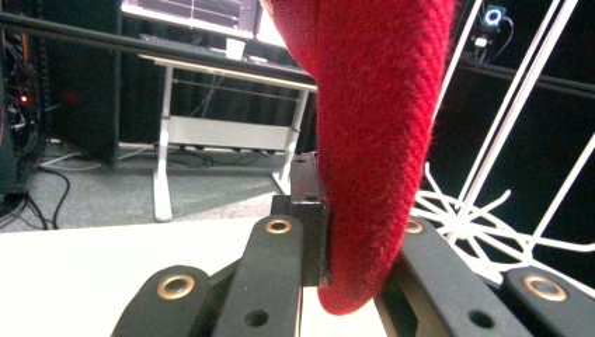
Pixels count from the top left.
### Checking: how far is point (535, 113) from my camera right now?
117.6 cm

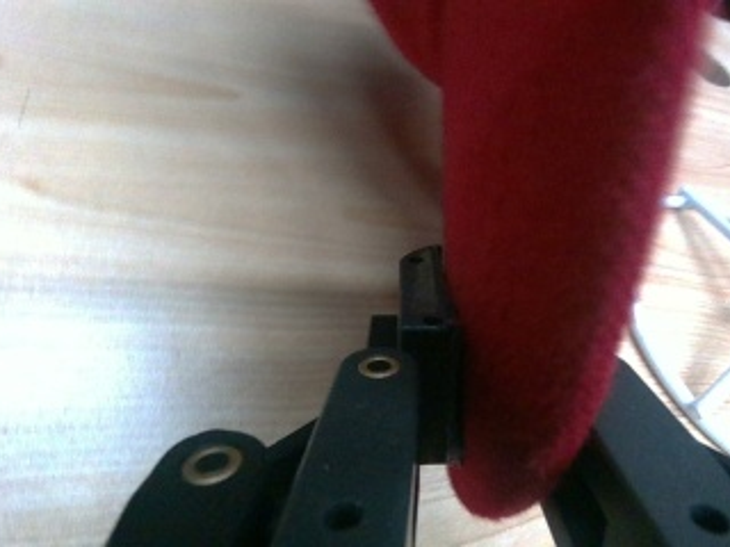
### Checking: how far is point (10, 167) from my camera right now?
14.6 cm

